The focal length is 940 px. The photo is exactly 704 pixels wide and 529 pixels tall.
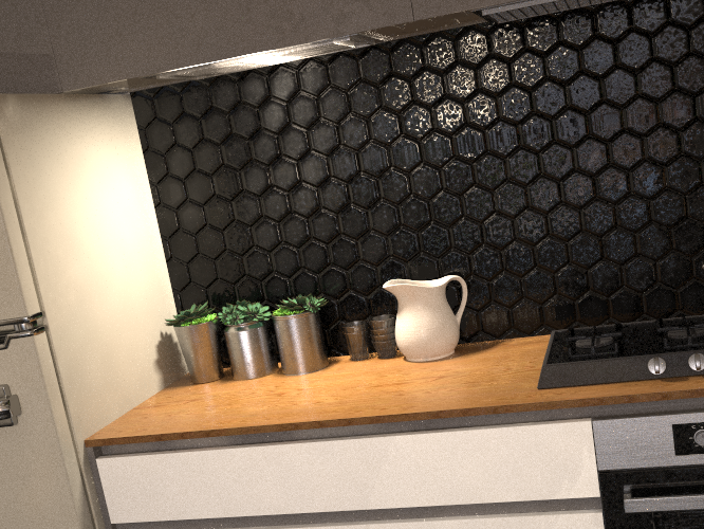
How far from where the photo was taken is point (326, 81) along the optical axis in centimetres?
256

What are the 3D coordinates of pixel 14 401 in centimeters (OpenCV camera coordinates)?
(-77, 31, 215)

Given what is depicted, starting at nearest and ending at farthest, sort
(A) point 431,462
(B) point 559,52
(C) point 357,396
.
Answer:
1. (A) point 431,462
2. (C) point 357,396
3. (B) point 559,52

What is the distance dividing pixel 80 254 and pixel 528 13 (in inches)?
48.8

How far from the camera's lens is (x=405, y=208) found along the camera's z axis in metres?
2.55

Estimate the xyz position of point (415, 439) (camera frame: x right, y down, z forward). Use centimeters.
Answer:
(14, 38, 202)

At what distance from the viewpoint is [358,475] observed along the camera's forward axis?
6.81 feet

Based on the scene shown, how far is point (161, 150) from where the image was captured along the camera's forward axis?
272 cm

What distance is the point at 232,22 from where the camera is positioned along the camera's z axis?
7.35 ft

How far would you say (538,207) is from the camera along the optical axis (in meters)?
2.46

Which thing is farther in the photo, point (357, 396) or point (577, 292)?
point (577, 292)

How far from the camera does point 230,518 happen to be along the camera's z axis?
221 centimetres

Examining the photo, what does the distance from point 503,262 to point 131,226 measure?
1.02 meters

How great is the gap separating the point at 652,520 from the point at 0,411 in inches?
57.2

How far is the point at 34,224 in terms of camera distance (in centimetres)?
219

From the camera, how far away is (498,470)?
6.51ft

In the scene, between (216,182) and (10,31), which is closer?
(10,31)

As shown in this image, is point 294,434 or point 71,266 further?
point 71,266

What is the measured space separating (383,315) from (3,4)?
49.0 inches

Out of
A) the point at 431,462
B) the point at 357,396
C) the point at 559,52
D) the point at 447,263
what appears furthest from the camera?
the point at 447,263

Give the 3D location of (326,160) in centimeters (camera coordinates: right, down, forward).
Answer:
(-7, -28, 259)

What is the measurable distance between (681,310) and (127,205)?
1.51m

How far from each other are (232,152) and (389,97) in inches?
18.7
